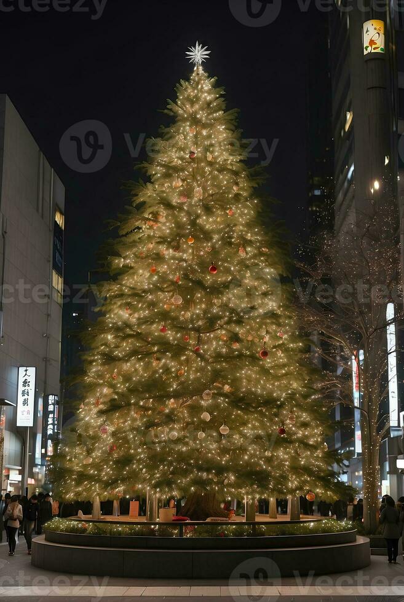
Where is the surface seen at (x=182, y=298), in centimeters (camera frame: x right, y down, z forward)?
(-46, -7, 1820)

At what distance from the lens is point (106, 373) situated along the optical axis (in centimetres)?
1814

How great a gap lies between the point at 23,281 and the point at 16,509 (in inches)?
1344

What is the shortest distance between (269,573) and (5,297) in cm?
3676

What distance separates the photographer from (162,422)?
53.7 ft

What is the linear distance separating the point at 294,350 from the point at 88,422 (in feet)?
18.2

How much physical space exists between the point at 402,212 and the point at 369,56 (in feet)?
217

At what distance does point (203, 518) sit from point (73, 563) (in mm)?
3852

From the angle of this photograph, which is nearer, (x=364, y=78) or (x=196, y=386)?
(x=196, y=386)

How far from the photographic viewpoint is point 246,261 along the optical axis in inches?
732

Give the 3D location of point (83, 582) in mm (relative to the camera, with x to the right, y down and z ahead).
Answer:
(-2209, 5263, 13969)

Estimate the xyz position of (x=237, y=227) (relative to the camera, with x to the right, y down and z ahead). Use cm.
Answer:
(89, -187, 1898)

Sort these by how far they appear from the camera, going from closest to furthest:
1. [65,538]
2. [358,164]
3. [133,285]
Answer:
1. [65,538]
2. [133,285]
3. [358,164]

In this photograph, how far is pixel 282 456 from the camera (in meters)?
17.1

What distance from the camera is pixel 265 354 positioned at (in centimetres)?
1736

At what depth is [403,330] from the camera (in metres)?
44.6

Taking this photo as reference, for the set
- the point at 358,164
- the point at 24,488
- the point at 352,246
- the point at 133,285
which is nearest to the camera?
the point at 133,285

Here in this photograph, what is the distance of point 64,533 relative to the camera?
16.1m

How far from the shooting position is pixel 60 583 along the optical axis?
13.7 meters

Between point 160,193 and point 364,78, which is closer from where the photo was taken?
point 160,193

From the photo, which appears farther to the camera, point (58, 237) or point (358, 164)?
point (358, 164)

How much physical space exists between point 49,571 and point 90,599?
389 cm

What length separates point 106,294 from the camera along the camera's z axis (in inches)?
758
